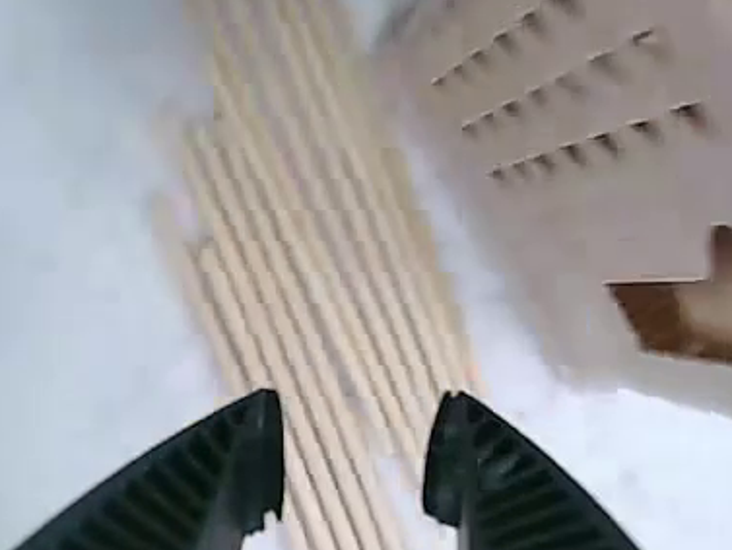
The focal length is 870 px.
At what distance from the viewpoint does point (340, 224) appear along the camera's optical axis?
11.67 inches

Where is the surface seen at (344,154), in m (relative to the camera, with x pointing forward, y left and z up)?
(0.298, 0.007, 0.041)

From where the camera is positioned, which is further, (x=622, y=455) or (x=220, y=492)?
(x=622, y=455)

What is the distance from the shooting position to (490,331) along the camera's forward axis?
0.307m

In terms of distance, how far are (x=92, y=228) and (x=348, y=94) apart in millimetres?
97

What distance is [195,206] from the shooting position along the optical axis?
284 millimetres

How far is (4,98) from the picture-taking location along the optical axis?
27.3cm

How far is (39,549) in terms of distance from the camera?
0.094 metres

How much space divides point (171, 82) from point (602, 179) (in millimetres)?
144

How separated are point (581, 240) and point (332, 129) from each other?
94 millimetres

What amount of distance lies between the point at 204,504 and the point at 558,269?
189 millimetres

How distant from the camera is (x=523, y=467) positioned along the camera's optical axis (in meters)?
0.115

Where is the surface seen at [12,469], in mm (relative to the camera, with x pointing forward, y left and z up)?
(264, 108, -59)

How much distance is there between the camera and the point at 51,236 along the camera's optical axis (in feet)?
0.891

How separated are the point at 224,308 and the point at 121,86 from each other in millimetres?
80

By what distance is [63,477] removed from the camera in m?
0.268

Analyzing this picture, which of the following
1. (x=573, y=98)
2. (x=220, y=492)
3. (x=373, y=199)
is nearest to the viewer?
(x=220, y=492)

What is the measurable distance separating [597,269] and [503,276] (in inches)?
2.21

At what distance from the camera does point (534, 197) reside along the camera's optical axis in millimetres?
263

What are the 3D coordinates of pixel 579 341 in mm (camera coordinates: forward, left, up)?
(290, -70, -22)

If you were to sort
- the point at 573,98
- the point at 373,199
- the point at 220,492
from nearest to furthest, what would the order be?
1. the point at 220,492
2. the point at 573,98
3. the point at 373,199

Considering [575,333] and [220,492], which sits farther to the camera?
[575,333]

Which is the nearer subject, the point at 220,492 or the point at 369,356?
the point at 220,492
